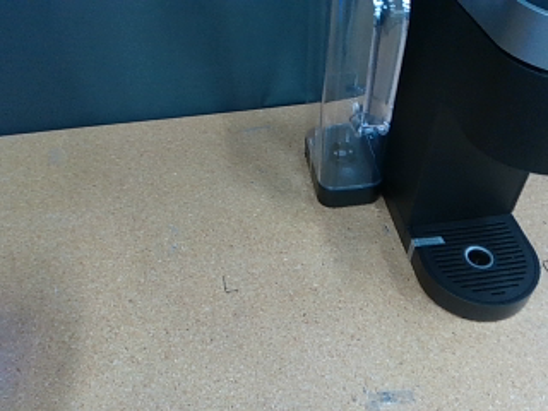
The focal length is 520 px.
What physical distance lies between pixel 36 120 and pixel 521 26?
2.044 ft

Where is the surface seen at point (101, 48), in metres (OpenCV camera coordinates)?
(-0.229, -0.199, 0.671)

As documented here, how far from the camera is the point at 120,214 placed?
614 millimetres

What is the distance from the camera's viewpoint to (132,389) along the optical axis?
0.47m

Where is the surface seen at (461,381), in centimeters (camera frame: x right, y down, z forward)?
(16.0, 15.7, 47.2)

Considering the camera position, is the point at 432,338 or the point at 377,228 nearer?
the point at 432,338

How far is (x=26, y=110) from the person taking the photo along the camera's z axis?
70.7cm

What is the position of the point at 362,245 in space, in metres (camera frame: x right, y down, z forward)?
(0.088, 0.045, 0.580)

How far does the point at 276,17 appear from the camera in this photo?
0.69 m

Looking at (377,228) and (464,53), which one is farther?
(377,228)

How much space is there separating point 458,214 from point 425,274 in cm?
8.1

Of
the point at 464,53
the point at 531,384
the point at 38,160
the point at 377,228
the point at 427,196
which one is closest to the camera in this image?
the point at 464,53

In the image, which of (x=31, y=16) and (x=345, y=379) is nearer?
(x=345, y=379)

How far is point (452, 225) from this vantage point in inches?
22.12

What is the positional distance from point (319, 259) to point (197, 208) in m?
0.16

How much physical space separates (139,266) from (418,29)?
36.3 centimetres

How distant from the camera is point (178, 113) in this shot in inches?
29.63

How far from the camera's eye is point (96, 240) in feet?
1.93

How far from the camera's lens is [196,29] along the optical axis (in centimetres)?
67.7

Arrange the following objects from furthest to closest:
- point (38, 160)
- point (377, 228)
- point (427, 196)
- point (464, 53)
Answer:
point (38, 160), point (377, 228), point (427, 196), point (464, 53)

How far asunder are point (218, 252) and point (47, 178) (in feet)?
0.82

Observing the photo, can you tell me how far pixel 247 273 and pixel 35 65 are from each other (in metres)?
0.39

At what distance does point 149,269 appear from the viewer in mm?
559
